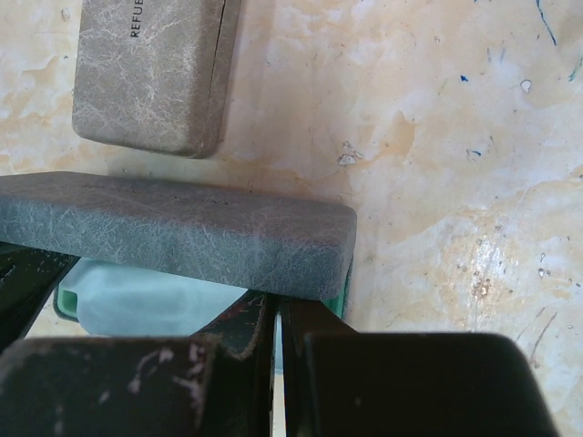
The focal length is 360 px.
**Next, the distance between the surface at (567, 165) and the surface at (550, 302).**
Approx. 61mm.

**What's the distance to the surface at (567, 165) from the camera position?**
Approx. 153mm.

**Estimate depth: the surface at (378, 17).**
Approx. 168mm.

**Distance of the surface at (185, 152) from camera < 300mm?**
Yes.

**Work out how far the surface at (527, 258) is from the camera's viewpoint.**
Approx. 159mm.

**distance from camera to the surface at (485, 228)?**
Approx. 162mm.

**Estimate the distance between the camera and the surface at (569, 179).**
Approx. 153mm.

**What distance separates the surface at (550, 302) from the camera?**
Approx. 158mm.

